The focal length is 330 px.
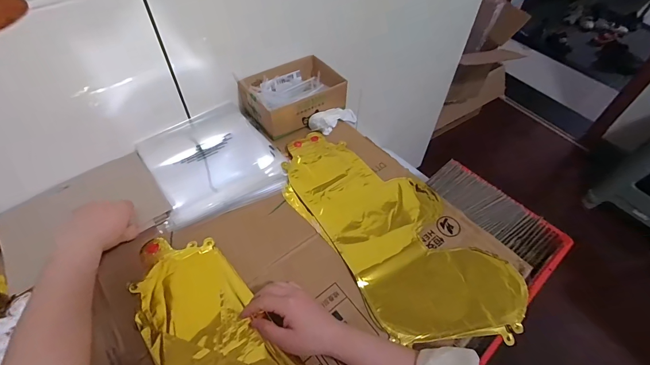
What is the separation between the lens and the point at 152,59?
1.789 ft

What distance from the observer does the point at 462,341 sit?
448mm

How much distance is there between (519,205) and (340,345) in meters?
0.738

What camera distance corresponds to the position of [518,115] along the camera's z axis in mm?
2174

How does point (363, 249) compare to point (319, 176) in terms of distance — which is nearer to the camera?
point (363, 249)

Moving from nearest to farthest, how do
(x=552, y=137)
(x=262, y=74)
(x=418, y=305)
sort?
(x=418, y=305)
(x=262, y=74)
(x=552, y=137)

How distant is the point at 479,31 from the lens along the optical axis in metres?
1.488

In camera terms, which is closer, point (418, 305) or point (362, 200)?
point (418, 305)

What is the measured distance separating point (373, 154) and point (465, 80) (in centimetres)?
111.7

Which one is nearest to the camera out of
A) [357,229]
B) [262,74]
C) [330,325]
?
[330,325]

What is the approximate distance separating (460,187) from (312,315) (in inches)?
26.93

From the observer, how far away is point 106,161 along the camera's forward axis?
0.606 meters

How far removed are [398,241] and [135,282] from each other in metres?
0.389

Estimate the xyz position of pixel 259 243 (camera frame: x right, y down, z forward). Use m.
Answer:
(-0.103, 0.096, 0.519)

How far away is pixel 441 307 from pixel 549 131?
2.158 m

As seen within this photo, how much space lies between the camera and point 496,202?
3.013ft

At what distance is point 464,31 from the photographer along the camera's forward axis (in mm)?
1161

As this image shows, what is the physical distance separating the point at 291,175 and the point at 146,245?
0.844 ft

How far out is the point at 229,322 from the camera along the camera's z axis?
43.9cm

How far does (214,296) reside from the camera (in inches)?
18.00

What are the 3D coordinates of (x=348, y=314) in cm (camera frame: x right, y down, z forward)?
(3.3, 18.2, 45.6)

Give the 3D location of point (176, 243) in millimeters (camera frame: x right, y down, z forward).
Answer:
(-229, 93, 512)
